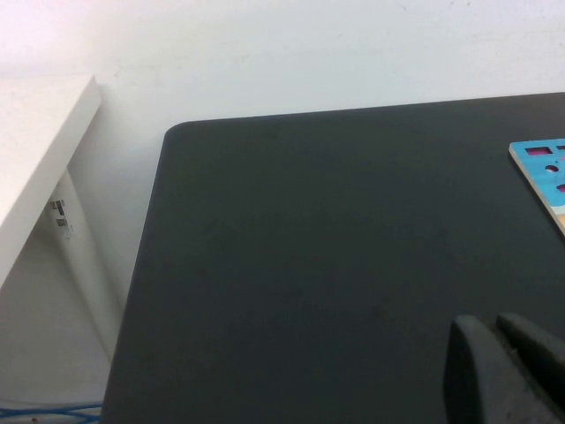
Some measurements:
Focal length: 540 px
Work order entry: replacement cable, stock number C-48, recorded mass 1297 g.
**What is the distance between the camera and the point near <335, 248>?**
427 millimeters.

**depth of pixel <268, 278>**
404 millimeters.

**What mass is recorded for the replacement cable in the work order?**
1297 g

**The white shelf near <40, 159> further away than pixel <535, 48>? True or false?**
False.

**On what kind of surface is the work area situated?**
The work area is a smooth, dark tabletop.

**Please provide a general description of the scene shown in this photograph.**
A dark, mostly empty tabletop occupies most of the view, with a pale wall behind it and a white surface on a slanted support to the left. A light blue board with cut-out shapes is partly visible at the right edge. Dark gripper fingers appear at the lower right, and blue cables are visible at the lower left.

